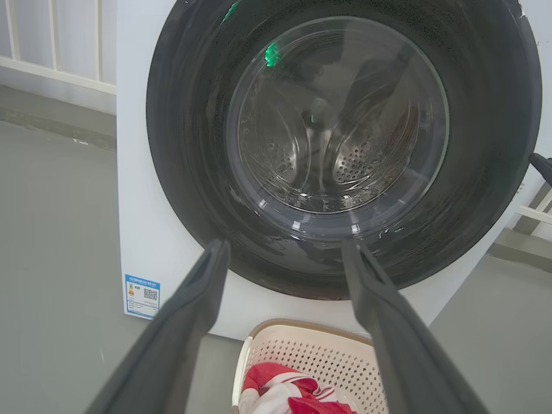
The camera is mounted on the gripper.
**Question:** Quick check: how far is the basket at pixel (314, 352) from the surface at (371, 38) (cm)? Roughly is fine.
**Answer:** I'd say 55 cm.

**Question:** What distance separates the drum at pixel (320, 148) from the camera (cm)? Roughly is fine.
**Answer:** The camera is 44 cm from the drum at pixel (320, 148).

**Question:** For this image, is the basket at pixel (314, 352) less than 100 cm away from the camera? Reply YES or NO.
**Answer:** YES

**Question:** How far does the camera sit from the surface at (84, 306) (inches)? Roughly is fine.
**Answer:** It's roughly 25 in from the lens.

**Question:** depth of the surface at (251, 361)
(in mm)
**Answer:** It's 537 mm away.

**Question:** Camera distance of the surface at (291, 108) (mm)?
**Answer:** Roughly 419 mm.

